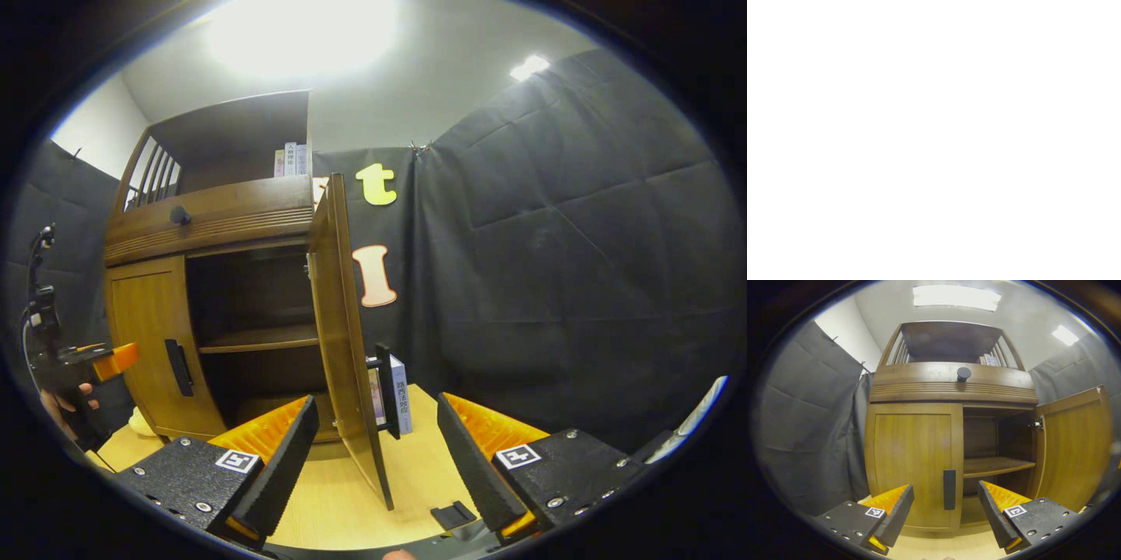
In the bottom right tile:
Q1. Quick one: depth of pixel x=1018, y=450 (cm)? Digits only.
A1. 47

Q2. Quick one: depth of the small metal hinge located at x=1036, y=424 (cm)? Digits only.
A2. 35

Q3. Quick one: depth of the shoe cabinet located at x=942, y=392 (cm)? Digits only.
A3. 38

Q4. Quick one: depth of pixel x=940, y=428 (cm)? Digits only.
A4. 37

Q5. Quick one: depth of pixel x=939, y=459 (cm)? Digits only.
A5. 35

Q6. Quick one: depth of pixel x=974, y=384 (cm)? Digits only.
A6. 39

